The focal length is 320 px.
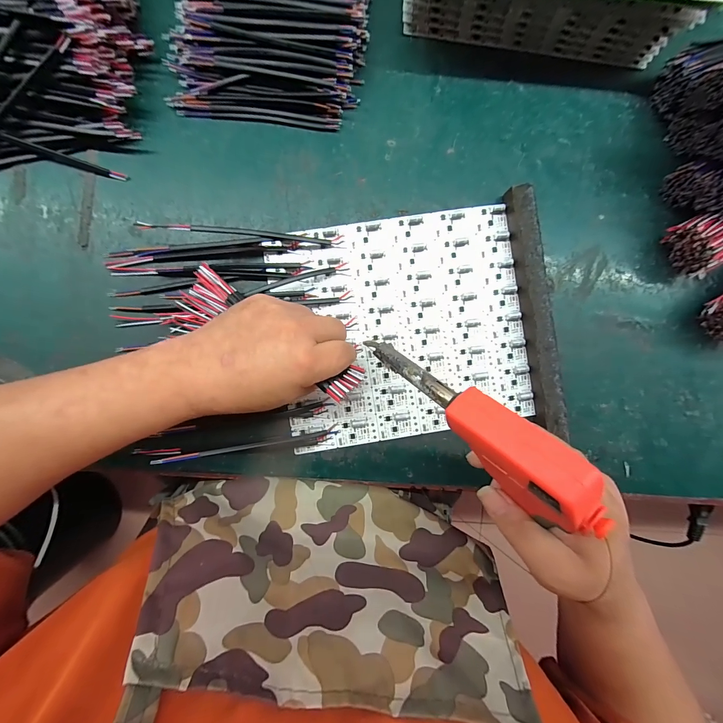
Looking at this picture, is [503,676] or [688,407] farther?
[688,407]

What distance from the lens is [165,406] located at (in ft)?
0.656

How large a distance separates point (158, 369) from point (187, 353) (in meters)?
0.019

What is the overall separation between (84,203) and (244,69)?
0.616 ft

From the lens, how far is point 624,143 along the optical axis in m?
0.315

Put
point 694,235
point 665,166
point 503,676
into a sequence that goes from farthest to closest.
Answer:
point 665,166 → point 694,235 → point 503,676

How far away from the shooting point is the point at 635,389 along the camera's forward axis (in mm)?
310

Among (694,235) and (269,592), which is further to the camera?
(694,235)

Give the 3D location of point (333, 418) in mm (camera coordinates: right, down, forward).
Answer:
(-26, 53, 296)

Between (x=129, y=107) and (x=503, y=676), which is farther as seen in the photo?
(x=129, y=107)

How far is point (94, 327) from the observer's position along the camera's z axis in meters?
0.287

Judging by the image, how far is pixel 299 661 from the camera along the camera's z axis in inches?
6.64

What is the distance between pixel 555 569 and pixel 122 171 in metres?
0.460

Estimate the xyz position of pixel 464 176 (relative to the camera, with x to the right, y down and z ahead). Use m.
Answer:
(0.099, -0.178, 0.303)

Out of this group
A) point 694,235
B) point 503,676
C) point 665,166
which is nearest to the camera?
point 503,676

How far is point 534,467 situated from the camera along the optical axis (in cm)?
16.0

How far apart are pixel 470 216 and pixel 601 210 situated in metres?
0.131

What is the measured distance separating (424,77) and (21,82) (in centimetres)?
34.2

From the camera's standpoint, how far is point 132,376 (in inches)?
7.73

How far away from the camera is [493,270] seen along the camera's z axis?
30.3 cm

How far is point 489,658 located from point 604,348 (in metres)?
0.276

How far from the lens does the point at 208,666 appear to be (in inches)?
5.98

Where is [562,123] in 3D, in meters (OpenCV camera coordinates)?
(0.198, -0.234, 0.311)
